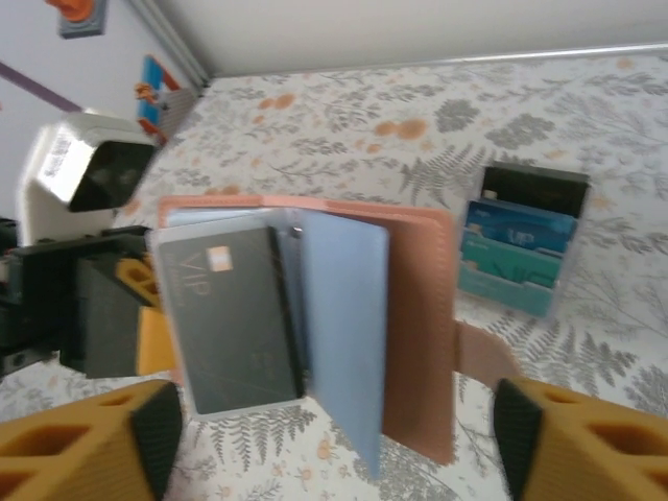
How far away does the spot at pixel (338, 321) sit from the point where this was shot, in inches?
It's 6.6 in away.
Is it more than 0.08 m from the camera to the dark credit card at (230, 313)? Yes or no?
yes
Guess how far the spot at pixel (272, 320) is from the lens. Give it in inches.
7.4 in or so.
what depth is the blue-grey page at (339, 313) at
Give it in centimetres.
It's roughly 16.6 cm from the lens.
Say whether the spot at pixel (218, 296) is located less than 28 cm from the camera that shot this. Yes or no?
yes
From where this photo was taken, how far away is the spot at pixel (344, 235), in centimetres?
15.1 cm, roughly.
